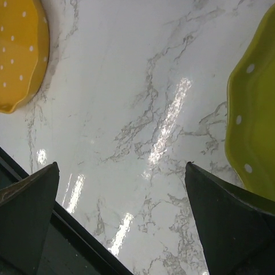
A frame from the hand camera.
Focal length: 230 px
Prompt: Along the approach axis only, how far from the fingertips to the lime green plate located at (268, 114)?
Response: about 1.3 inches

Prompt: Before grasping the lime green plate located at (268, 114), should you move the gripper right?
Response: yes

